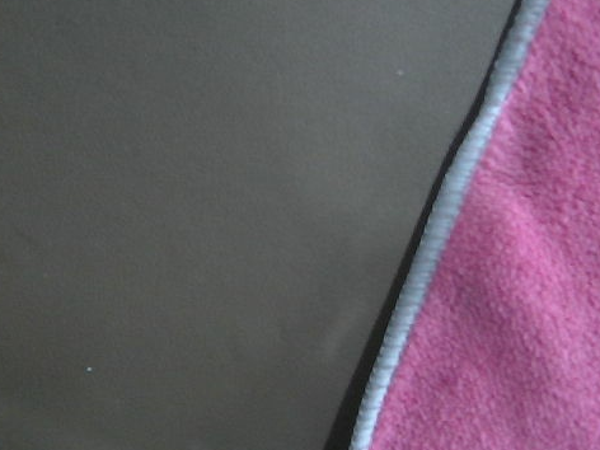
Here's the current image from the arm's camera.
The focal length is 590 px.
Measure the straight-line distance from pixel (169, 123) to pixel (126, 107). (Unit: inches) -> Pixel (169, 123) and pixel (126, 107) are 0.4 inches apart.
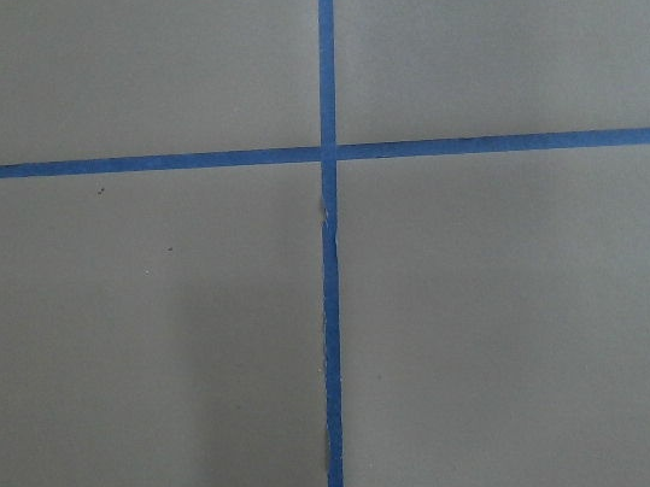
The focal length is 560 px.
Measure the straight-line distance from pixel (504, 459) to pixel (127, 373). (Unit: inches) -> Pixel (504, 459) and pixel (127, 373) are 10.0 inches apart.
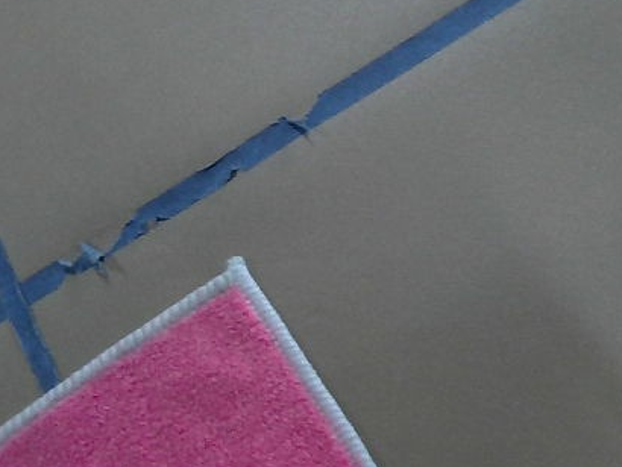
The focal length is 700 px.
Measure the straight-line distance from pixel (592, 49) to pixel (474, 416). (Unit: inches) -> Pixel (592, 49) and pixel (474, 416) are 5.1 inches apart.
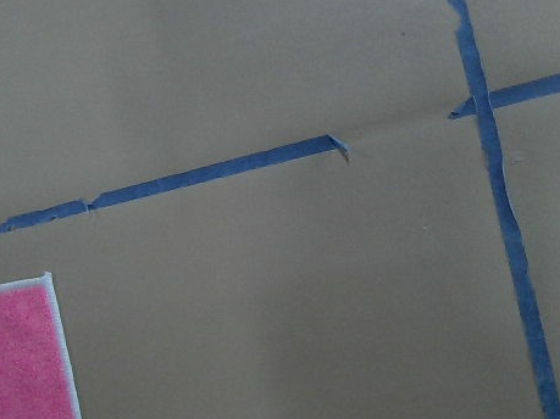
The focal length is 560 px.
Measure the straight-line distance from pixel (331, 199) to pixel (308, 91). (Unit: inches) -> Pixel (331, 199) and pixel (308, 91) are 2.8 inches apart.
